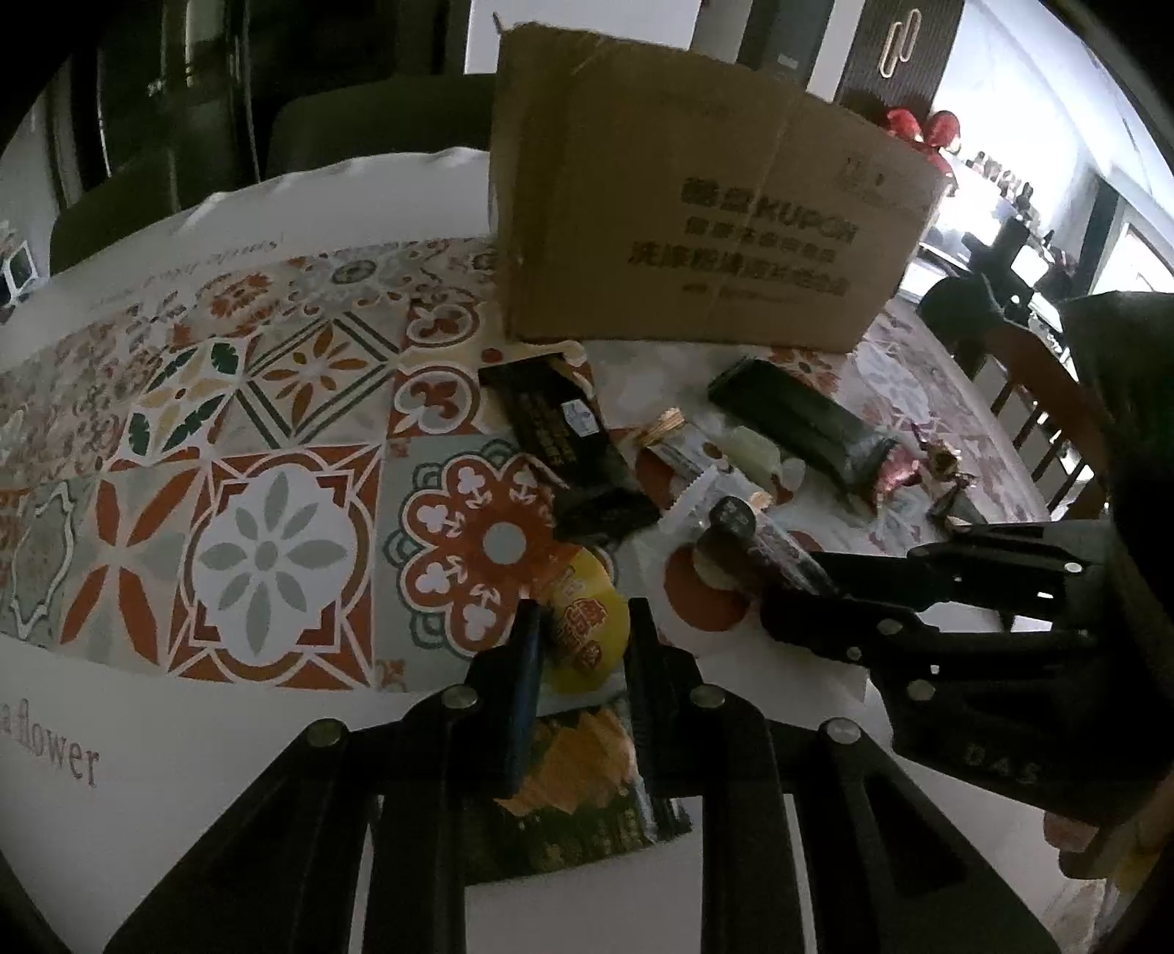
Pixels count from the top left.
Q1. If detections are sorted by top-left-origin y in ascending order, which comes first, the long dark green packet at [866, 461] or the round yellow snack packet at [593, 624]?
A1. the long dark green packet

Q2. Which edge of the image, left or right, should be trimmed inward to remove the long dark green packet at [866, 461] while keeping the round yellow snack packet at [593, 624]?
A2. right

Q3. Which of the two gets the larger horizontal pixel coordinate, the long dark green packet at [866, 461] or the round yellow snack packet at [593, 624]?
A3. the long dark green packet

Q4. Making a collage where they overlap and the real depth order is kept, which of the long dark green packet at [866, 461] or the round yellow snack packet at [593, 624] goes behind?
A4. the long dark green packet

